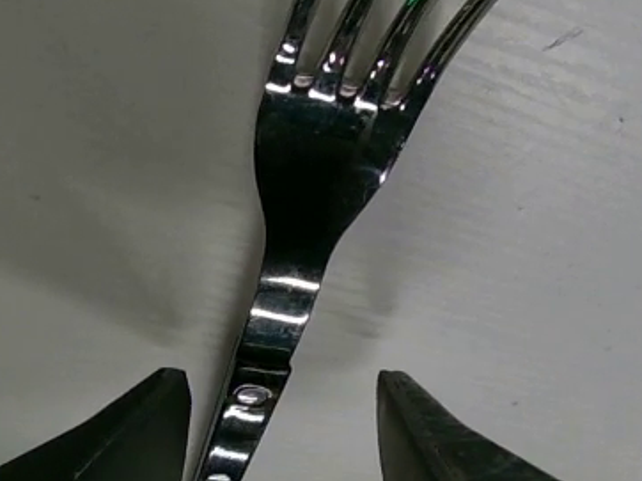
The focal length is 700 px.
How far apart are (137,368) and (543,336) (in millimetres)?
94

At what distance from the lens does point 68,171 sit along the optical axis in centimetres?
11.8

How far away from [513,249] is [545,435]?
7.9 centimetres

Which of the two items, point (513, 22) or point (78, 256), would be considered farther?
point (78, 256)

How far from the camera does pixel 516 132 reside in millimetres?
116

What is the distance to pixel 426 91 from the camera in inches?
4.18

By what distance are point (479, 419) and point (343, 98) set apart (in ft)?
0.359

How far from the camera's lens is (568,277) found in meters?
0.142

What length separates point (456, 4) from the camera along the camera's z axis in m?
0.100

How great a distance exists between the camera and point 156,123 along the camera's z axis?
0.367 ft

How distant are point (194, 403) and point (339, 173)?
8.4 cm

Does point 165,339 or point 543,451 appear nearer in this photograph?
point 165,339

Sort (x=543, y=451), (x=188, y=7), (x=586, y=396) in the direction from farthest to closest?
1. (x=543, y=451)
2. (x=586, y=396)
3. (x=188, y=7)

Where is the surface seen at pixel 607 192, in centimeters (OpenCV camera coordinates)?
(5.1, -0.8, 12.6)

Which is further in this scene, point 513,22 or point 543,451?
point 543,451

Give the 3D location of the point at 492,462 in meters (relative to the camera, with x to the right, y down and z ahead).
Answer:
(0.023, 0.029, 0.090)

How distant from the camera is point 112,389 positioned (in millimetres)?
166

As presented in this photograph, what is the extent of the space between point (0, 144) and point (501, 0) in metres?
0.080

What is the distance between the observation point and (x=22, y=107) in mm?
109

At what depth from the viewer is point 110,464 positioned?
9.0 cm

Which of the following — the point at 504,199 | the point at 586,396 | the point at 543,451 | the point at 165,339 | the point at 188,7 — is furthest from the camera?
the point at 543,451

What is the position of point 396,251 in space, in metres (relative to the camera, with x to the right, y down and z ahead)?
(0.014, 0.002, 0.135)

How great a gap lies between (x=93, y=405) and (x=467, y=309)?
96 millimetres
